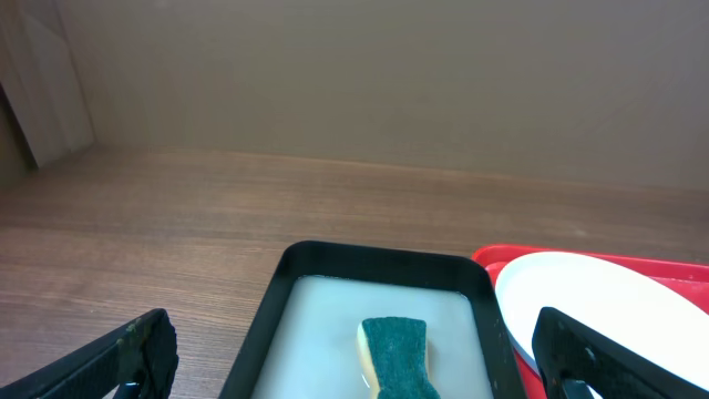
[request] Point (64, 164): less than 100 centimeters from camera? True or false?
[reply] true
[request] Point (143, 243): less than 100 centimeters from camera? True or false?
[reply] true
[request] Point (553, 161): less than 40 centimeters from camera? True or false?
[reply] false
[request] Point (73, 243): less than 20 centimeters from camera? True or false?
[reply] false
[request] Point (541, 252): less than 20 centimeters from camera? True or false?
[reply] false
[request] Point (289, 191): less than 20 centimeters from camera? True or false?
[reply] false
